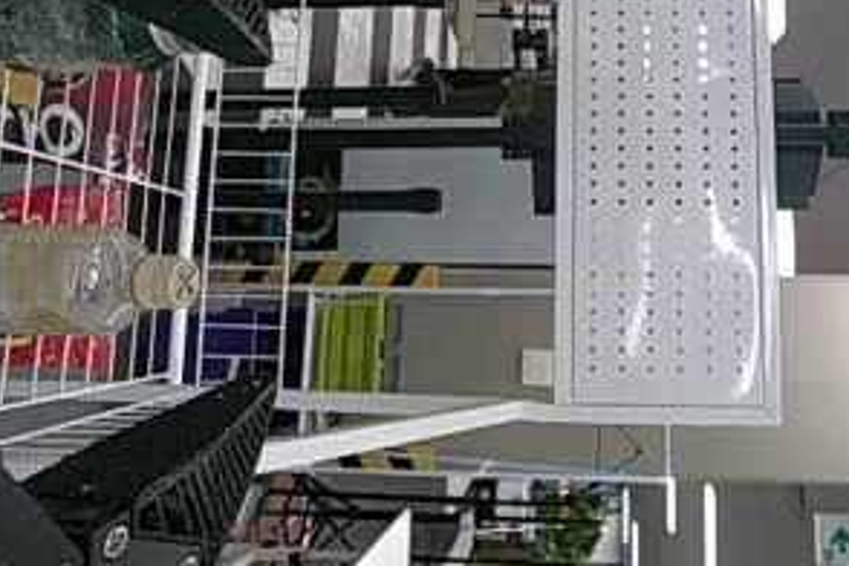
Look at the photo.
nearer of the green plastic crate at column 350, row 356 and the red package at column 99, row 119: red package
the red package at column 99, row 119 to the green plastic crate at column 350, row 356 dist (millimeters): 1417
